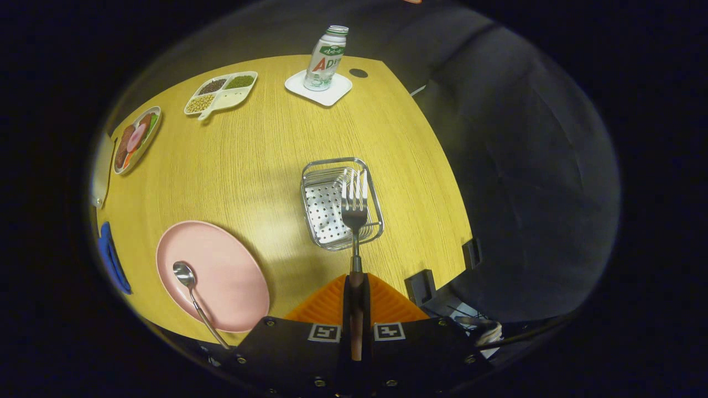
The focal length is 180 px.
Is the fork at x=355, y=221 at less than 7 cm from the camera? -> No
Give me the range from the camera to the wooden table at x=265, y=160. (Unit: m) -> 0.254 m
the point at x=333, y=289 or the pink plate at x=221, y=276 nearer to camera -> The point at x=333, y=289
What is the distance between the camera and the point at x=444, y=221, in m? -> 0.360 m
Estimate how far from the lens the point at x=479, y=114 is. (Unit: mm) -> 468 mm
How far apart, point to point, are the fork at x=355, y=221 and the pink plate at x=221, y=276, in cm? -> 22.2 cm
